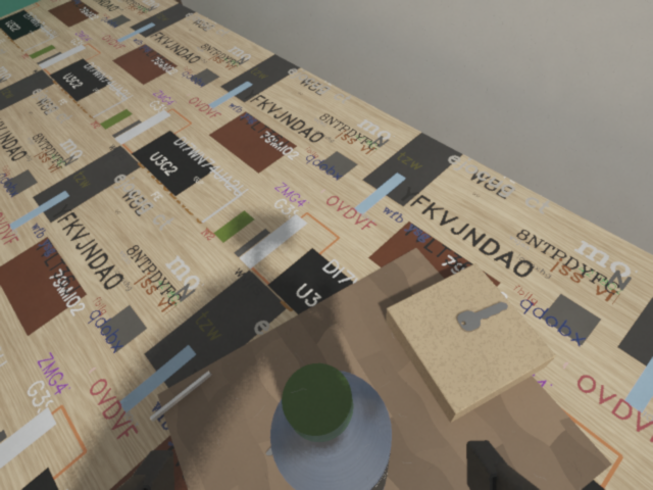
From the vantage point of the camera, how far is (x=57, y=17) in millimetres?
897

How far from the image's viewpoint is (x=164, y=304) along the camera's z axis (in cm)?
45.7

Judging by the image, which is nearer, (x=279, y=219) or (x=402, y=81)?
(x=279, y=219)

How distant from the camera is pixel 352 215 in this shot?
0.50m

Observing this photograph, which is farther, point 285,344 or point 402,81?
point 402,81

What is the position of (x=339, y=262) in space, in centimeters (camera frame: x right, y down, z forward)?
(1.4, 2.0, 46.6)

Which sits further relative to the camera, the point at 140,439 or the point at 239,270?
the point at 239,270

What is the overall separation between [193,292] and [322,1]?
1.980ft

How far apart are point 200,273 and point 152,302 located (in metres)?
0.06

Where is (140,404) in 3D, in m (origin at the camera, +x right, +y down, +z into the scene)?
(-0.176, 0.151, 0.396)

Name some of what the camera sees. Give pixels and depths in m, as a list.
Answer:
- box (460, 353): 0.360 m
- bottle (324, 419): 0.172 m
- key (478, 316): 0.375 m

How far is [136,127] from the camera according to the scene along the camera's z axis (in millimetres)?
647

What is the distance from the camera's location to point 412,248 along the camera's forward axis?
18.40 inches

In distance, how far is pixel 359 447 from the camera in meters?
0.20

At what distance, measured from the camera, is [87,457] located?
37.3 cm

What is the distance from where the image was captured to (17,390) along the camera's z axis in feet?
1.37

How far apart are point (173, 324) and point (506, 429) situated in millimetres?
333

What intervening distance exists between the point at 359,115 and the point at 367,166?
106 mm
